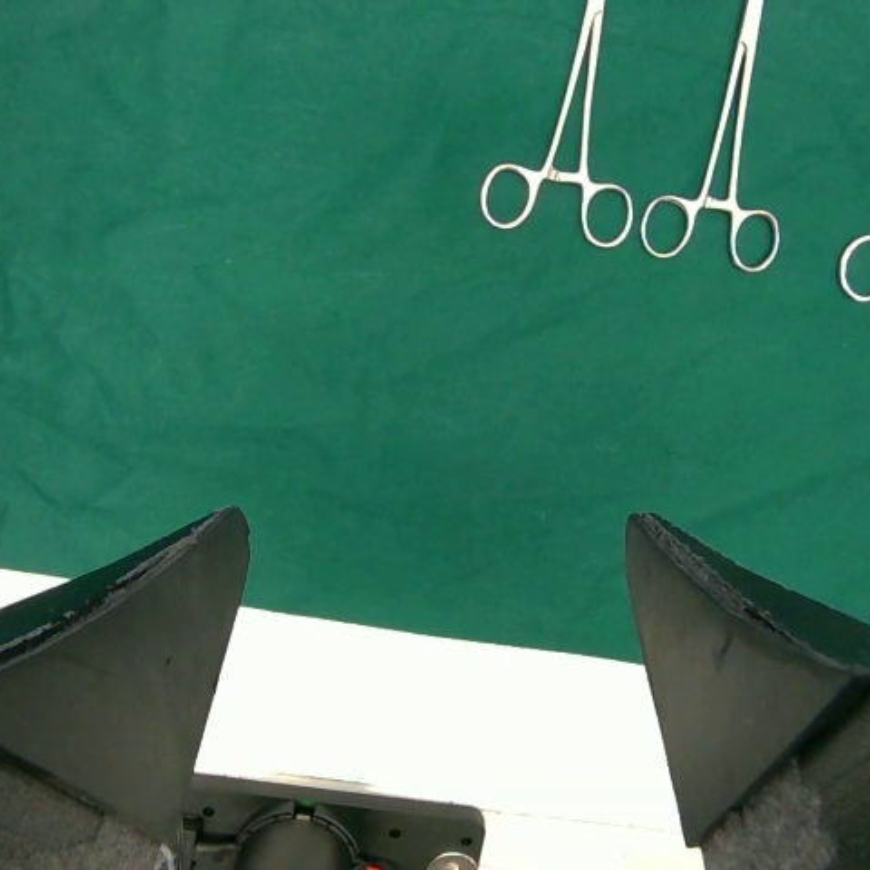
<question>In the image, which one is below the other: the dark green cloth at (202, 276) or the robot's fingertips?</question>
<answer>the robot's fingertips</answer>
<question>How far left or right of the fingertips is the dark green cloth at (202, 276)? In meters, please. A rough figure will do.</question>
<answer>0.12 meters left</answer>
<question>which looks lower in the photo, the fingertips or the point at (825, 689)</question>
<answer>the point at (825, 689)</answer>
